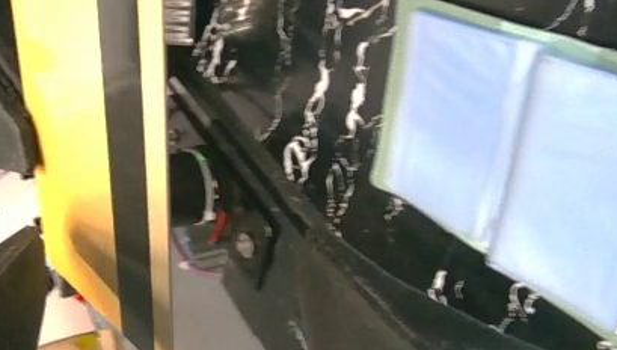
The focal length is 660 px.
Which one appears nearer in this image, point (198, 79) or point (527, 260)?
point (527, 260)

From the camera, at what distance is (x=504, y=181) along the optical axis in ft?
0.978

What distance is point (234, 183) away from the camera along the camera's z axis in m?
0.520

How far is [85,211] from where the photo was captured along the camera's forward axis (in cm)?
13.2

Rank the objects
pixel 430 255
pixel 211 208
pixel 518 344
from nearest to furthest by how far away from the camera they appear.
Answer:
pixel 518 344 < pixel 430 255 < pixel 211 208

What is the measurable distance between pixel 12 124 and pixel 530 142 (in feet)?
0.694

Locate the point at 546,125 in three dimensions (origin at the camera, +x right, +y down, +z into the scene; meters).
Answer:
(0.091, -0.020, 0.277)

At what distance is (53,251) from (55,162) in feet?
0.083

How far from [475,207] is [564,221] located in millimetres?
44

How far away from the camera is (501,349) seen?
0.287ft

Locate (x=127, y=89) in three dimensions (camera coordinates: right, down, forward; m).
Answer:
(-0.030, -0.014, 0.105)

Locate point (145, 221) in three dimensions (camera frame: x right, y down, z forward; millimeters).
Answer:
(-29, 8, 115)

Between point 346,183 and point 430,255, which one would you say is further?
point 346,183

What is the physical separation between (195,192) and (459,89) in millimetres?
273

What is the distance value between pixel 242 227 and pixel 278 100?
11.9 centimetres

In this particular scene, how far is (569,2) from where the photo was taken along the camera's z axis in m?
0.267

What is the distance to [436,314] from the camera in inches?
3.94

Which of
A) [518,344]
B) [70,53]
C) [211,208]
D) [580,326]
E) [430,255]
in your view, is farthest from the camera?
[211,208]

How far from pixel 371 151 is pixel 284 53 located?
101 mm

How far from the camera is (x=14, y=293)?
0.114m

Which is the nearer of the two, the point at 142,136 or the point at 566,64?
the point at 142,136

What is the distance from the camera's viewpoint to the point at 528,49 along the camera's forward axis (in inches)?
10.96

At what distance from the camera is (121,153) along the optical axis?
0.113m
